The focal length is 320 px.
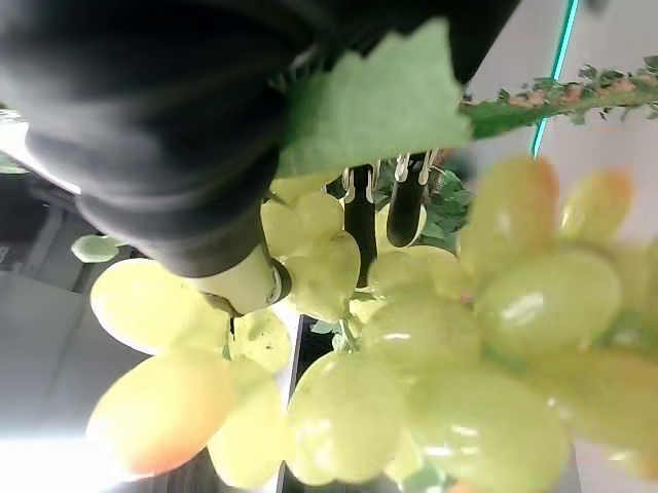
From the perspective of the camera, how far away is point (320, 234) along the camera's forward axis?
13.1 centimetres

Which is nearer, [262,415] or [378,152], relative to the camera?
[378,152]

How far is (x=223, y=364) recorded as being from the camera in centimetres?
12.0

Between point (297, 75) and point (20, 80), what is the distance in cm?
4.3

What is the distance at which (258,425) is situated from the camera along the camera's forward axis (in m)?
0.125

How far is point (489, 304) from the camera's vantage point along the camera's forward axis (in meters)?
0.094

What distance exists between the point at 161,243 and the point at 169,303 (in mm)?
58

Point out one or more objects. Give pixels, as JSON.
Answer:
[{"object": "green leaf", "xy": [376, 104]}]

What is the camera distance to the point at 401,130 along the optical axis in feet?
0.231

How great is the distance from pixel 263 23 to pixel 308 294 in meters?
0.088

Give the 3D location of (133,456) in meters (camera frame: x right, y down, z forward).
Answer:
(-0.056, 0.061, 0.101)

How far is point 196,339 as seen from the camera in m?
0.120

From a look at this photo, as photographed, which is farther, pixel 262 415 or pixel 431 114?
pixel 262 415

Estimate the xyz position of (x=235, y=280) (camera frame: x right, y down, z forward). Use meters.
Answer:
(-0.022, 0.005, 0.091)

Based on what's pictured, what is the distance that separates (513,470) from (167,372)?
0.336 ft

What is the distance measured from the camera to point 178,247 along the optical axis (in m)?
0.071

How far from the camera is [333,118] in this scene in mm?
69
